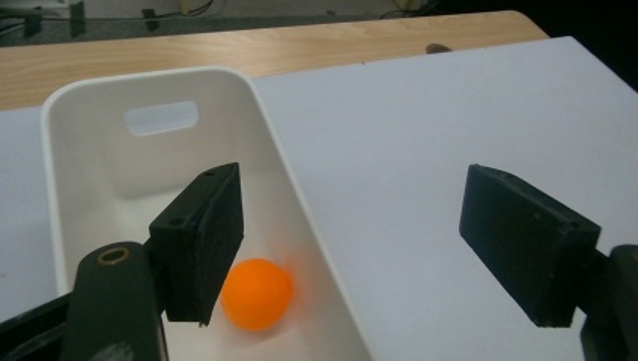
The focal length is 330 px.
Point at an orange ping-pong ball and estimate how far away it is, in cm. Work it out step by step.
Location: (258, 286)
Opposite edges: (239, 327), (271, 263)
Size in the image = sqrt((271 - 239)**2 + (327 - 263)**2) = 72 px
Real size ~ 4.1 cm
Distance = focal length * real size / size in the image = 330 * 4.1 / 72 = 18.8 cm
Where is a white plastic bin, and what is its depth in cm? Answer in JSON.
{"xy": [146, 116], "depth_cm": 27.2}
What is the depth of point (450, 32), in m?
0.489
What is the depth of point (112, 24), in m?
1.339
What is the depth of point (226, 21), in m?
1.457
